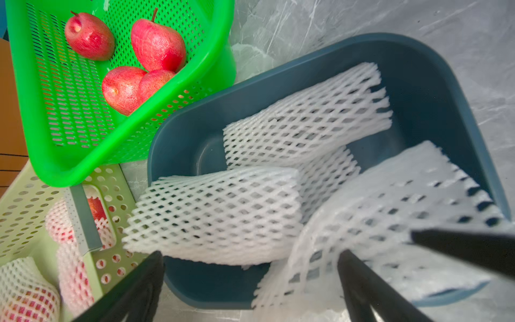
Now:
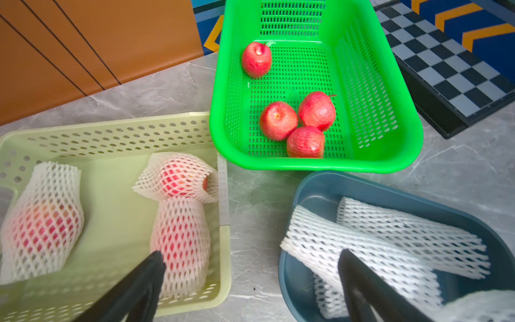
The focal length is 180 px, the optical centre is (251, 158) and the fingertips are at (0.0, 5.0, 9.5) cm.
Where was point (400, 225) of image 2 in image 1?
[275, 122]
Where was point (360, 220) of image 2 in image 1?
[240, 146]
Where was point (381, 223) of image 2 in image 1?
[257, 134]
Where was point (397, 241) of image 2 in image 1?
[277, 146]
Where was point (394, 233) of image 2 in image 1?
[271, 138]
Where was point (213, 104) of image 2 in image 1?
[27, 138]
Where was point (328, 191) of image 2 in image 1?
[213, 130]
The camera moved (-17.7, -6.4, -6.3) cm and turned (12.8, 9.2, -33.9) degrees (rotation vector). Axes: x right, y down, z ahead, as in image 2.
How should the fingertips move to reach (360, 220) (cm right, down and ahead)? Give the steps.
In image 1: (240, 146)
Lens distortion: small
With the camera's turn undone = (240, 146) rotated by (-12.8, -9.2, 33.9) degrees = (209, 172)
Disparity in x = 209 − 360 = -151 px
Pixels from centre = 209 − 251 = -42 px
Depth = (focal length × move right − pixels from centre × move ahead) ÷ disparity = (180 × (-17.7) − (-42) × (-6.3)) ÷ (-151) = (-3186 − 264.6) ÷ (-151) = -3450.6 ÷ (-151) = 22.9 cm
Right of the camera ≈ 13.9 cm
Down from the camera ≈ 7.4 cm
Offset = (right, down, depth) − fingertips = (13.9, 7.4, 22.9) − (0.0, 5.0, 9.5) = (13.9, 2.4, 13.4) cm
Would the fingertips close on that exact spot? no
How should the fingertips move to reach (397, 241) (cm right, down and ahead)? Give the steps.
In image 1: (277, 146)
Lens distortion: small
With the camera's turn undone = (277, 146) rotated by (-12.8, -9.2, 33.9) degrees = (240, 192)
Disparity in x = 240 − 397 = -157 px
Pixels from centre = 240 − 251 = -11 px
Depth = (focal length × move right − pixels from centre × move ahead) ÷ disparity = (180 × (-17.7) − (-11) × (-6.3)) ÷ (-157) = (-3186 − 69.3) ÷ (-157) = -3255.3 ÷ (-157) = 20.7 cm
Right of the camera ≈ 16.7 cm
Down from the camera ≈ 9.0 cm
Offset = (right, down, depth) − fingertips = (16.7, 9.0, 20.7) − (0.0, 5.0, 9.5) = (16.7, 4.0, 11.2) cm
Would the fingertips close on that exact spot? no
